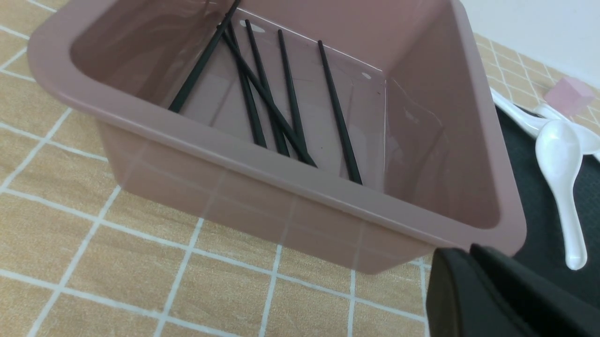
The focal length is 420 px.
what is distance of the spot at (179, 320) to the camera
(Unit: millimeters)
approximately 200 millimeters
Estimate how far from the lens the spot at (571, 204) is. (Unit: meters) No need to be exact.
approximately 0.36 meters
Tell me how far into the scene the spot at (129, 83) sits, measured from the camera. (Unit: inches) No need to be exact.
approximately 9 inches
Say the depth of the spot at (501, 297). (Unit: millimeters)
approximately 93 millimeters
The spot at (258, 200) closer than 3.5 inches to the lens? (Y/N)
N
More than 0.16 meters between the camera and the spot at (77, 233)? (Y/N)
Y
